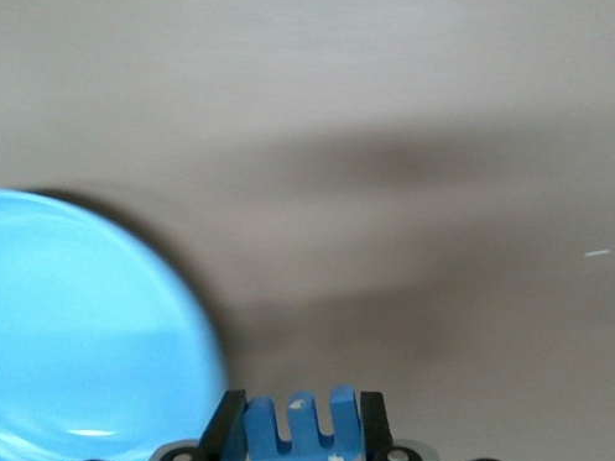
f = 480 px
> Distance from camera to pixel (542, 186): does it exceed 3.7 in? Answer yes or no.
Yes
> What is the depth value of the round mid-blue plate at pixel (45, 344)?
The depth is 27.7 cm.
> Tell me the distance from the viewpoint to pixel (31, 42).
Around 23.6 cm.
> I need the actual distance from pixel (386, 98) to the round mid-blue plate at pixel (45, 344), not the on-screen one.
Around 23.1 cm.
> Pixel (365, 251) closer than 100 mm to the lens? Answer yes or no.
No
